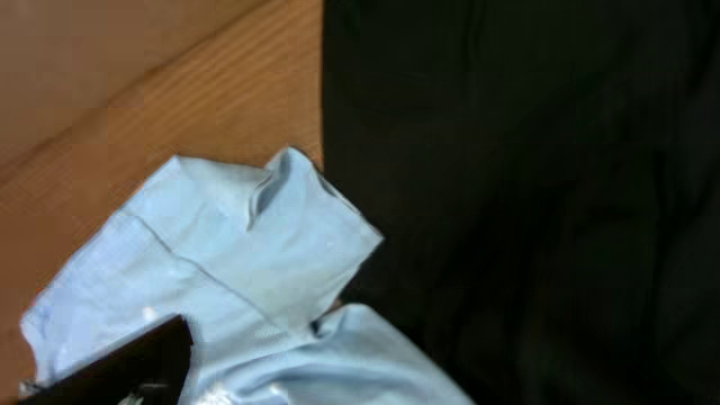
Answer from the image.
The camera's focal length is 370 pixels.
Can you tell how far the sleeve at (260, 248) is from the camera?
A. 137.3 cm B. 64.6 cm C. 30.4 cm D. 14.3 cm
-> C.
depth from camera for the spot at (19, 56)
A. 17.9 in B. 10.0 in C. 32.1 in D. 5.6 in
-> B.
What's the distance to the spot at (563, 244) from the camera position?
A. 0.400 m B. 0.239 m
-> B.
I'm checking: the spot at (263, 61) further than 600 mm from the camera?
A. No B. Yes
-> A.
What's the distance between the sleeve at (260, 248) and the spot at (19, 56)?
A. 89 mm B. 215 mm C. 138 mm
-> B.
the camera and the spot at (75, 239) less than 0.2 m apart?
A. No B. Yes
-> A.
